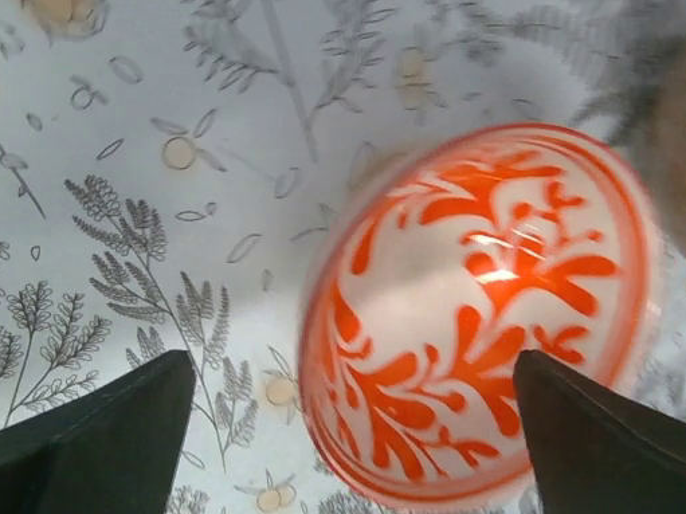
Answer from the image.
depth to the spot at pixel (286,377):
204 millimetres
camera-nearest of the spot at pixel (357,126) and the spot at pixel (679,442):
the spot at pixel (679,442)
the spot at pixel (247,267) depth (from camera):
188 millimetres
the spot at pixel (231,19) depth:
164 millimetres
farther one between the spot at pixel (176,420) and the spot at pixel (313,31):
the spot at pixel (313,31)
